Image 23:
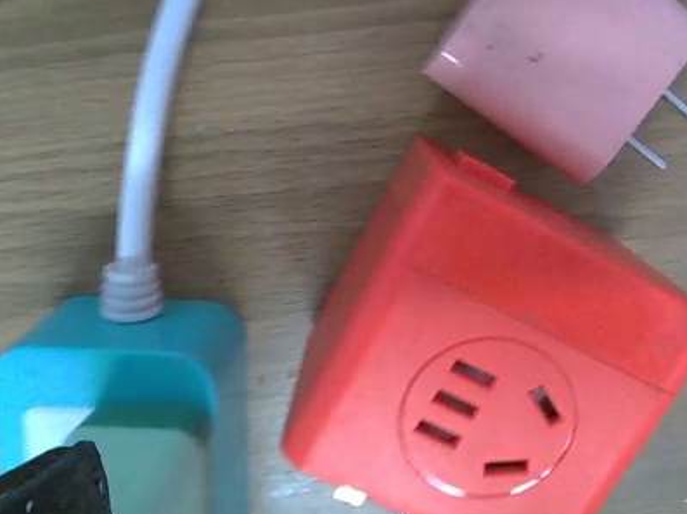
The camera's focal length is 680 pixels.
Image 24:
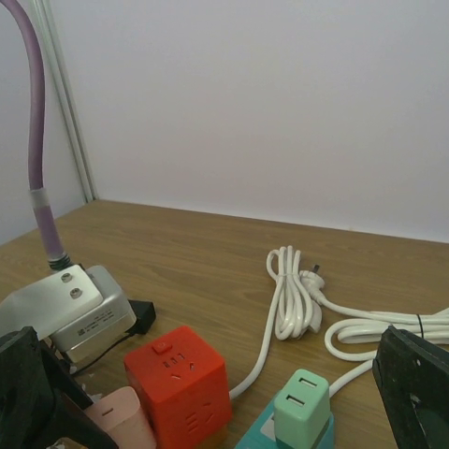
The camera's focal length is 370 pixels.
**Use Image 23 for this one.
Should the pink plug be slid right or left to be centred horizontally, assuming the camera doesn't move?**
left

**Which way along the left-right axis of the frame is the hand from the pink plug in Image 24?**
right

